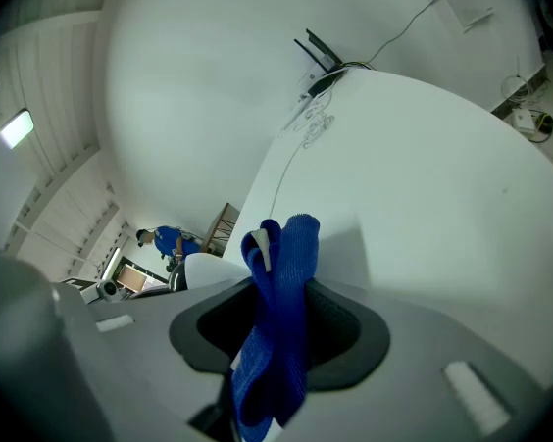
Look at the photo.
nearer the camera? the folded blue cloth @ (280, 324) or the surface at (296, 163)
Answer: the folded blue cloth @ (280, 324)
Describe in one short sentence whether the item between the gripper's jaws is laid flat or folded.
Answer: It is folded over on itself.
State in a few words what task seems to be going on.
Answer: Handling a blue cloth with a gripper
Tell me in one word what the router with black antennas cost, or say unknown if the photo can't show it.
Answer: Unknown
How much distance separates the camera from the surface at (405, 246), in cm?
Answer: 7.3 centimeters
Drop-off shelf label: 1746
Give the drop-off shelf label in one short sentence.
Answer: The drop-off shelf label is 1746.
